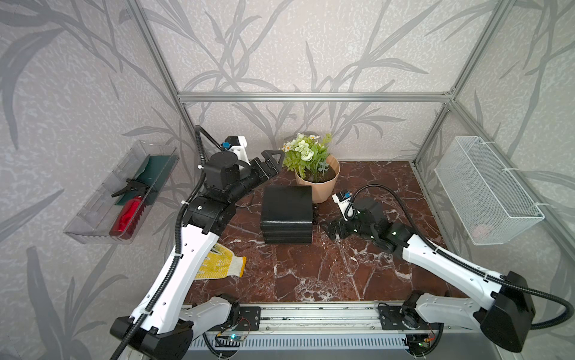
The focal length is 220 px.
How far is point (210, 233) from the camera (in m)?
0.433
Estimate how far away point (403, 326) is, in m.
0.732
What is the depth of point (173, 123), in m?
0.966
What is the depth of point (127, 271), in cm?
72.1
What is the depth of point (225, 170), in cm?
45.5
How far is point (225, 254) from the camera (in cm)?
88.9
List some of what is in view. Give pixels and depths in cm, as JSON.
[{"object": "aluminium base rail", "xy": [272, 331], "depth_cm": 73.0}, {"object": "red handled garden tool", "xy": [124, 225], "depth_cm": 56.8}]
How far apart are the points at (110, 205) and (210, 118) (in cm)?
56.2
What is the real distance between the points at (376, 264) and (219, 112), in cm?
95.5
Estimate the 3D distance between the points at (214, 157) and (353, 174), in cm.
84.4
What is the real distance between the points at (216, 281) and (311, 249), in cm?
38.5
